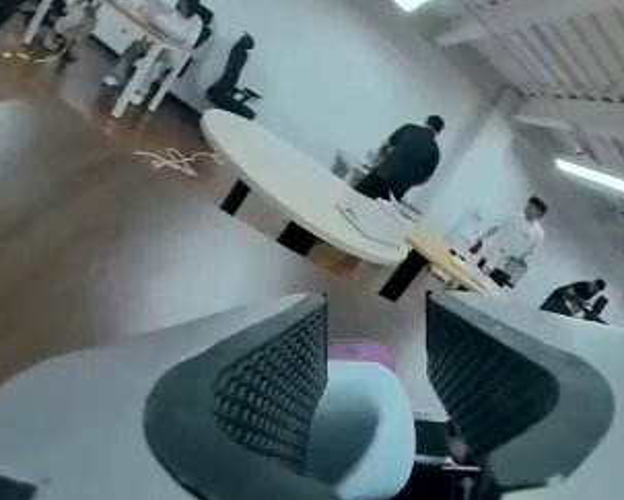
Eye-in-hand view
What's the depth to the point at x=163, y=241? Close to 41.1 centimeters.
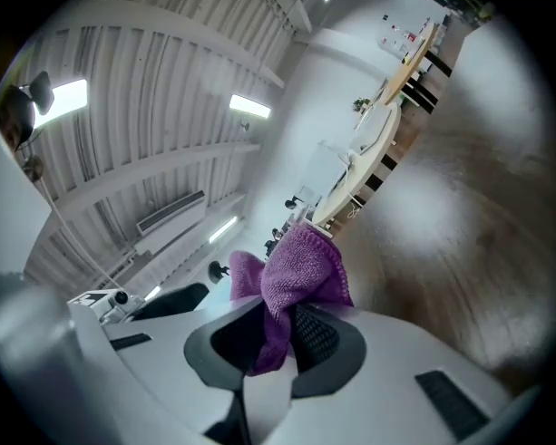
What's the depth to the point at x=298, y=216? Close to 272.9 centimeters.
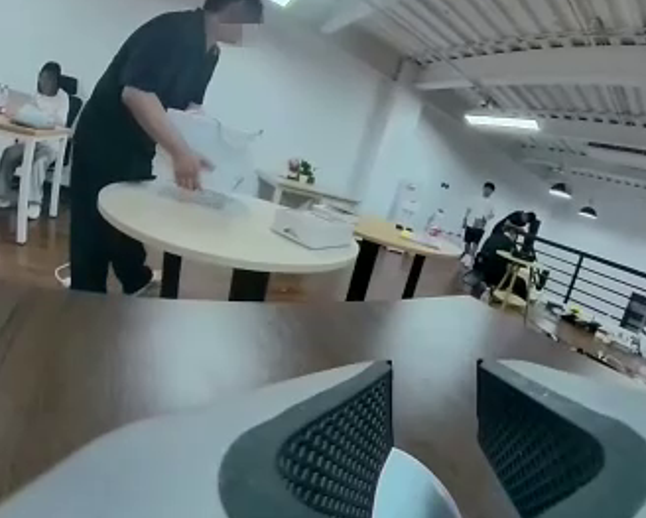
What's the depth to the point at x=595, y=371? Close to 48.6 centimeters.
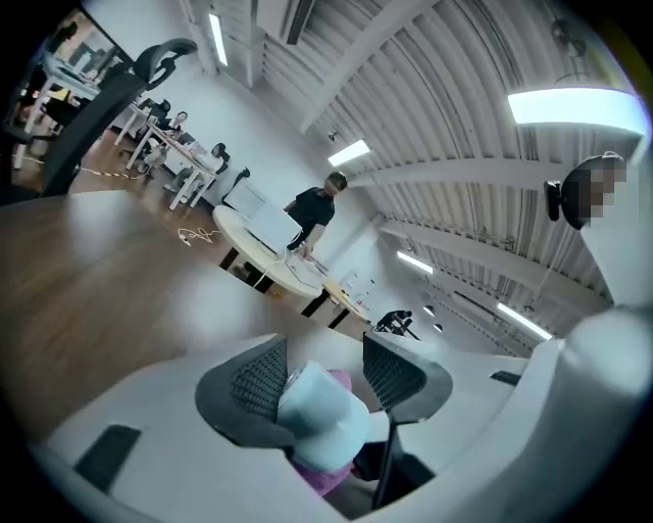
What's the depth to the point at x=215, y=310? Close to 26.9 centimeters.
